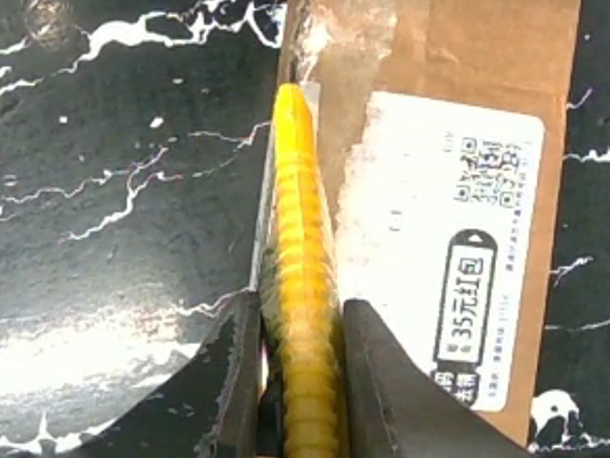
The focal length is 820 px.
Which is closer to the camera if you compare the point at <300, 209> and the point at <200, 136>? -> The point at <300, 209>
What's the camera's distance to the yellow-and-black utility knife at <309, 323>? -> About 11.8 cm
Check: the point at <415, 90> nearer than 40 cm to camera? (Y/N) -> Y
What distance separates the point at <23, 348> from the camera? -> About 26.9 cm
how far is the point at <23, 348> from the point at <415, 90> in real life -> About 15.6 cm
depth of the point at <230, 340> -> About 11.8 cm
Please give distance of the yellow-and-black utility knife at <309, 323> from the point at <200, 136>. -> About 16.2 cm
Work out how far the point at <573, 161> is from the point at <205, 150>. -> About 12.7 cm
